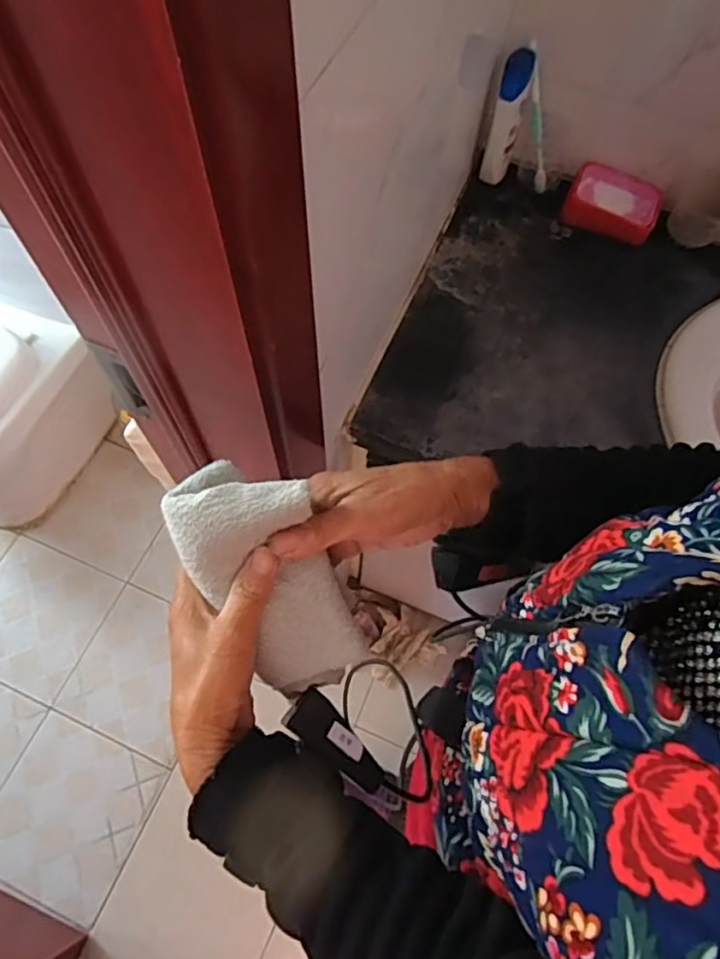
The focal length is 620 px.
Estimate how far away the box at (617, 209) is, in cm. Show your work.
Edges: (569, 189), (657, 220)
Real size across the view ≈ 13.2 cm
Size in the image = √((657 - 569)² + (220 - 189)²) = 93 px
Distance from the camera = focal length · real size / size in the image = 620 · 13.2 / 93 = 88.0 cm
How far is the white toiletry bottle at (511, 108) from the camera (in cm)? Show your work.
Edges: (525, 47), (492, 186)
Real size across the view ≈ 19.5 cm
Size in the image = √((525 - 492)² + (186 - 47)²) = 143 px
Distance from the camera = focal length · real size / size in the image = 620 · 19.5 / 143 = 84.5 cm
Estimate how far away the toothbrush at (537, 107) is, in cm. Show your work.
Edges: (534, 41), (540, 193)
Real size across the view ≈ 20.6 cm
Size in the image = √((540 - 534)² + (193 - 41)²) = 152 px
Distance from the camera = focal length · real size / size in the image = 620 · 20.6 / 152 = 84.0 cm
